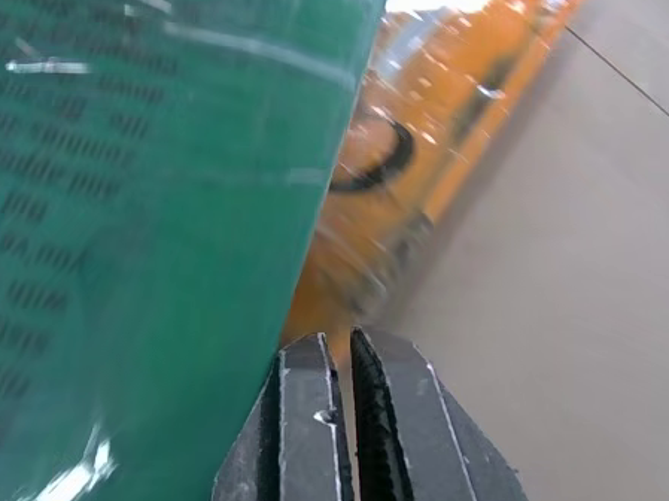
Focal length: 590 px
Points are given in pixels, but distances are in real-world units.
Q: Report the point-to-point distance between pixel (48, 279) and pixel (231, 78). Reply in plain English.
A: Estimated: 5.2 centimeters.
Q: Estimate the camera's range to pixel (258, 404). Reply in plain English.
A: The camera is 7.4 centimeters from pixel (258, 404).
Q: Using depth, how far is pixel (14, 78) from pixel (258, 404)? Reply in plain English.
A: 8.5 centimeters or so.
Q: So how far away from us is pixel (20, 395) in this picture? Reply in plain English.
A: It's about 8.6 centimeters away.
